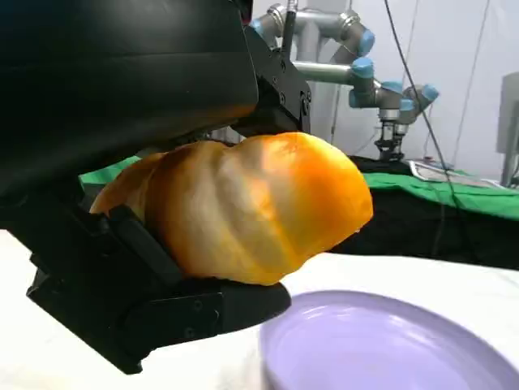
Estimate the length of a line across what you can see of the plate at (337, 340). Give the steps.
Physical span ≈ 18.8 cm
Opposite edges: (260, 340), (482, 340)
Span in the image = 482 - 260 = 222 px
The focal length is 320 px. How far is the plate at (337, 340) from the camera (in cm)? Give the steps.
Depth = focal length * physical span / span in the image = 320 * 18.8 / 222 = 27.1 cm
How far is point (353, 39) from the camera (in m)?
1.31
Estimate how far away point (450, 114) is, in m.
1.82
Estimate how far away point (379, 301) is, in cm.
33.6
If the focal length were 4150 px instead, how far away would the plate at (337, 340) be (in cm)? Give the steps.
Depth = focal length * physical span / span in the image = 4150 * 18.8 / 222 = 351.4 cm
